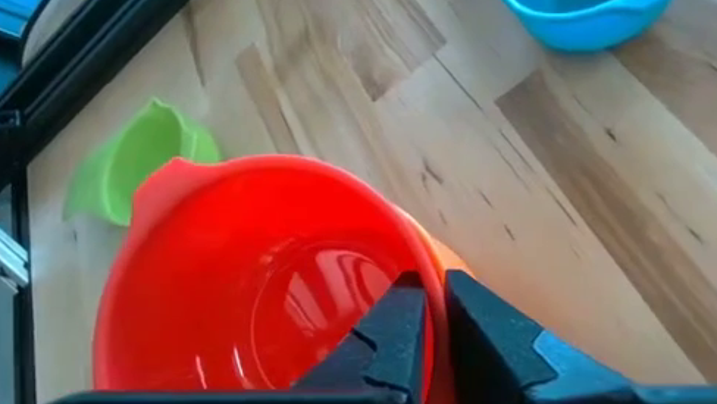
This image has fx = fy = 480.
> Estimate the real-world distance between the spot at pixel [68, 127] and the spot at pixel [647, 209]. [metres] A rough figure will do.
roughly 0.40 metres
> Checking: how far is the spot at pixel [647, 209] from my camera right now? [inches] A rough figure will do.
roughly 6 inches
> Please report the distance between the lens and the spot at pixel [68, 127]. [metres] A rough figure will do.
roughly 0.39 metres
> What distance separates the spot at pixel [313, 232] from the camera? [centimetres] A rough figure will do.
roughly 14 centimetres
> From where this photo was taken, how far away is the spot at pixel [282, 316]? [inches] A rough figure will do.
roughly 6 inches
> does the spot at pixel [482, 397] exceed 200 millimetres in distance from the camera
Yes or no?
no
